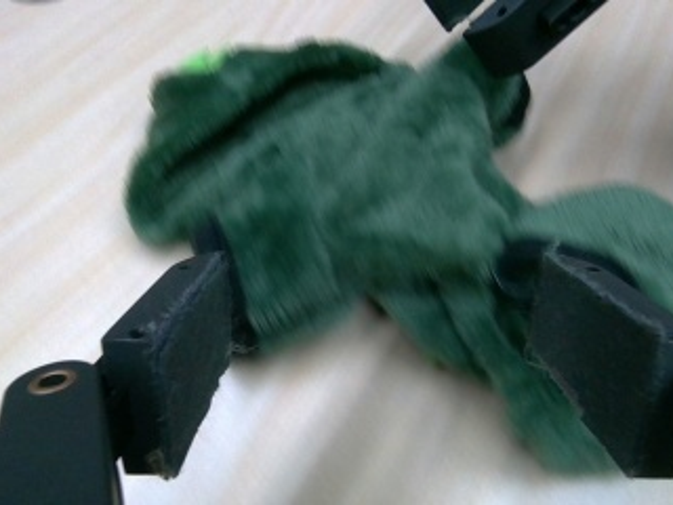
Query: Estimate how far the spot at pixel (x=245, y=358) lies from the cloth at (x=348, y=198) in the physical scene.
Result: They're about 7.1 cm apart.
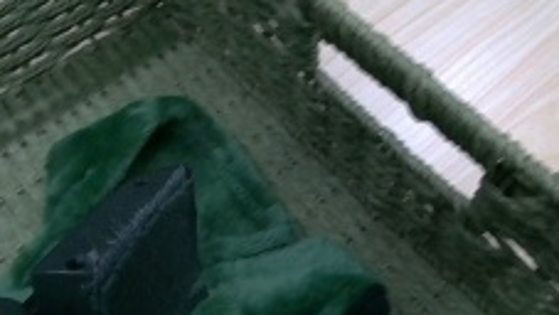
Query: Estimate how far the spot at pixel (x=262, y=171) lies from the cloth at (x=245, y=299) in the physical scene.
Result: They're about 11.0 cm apart.
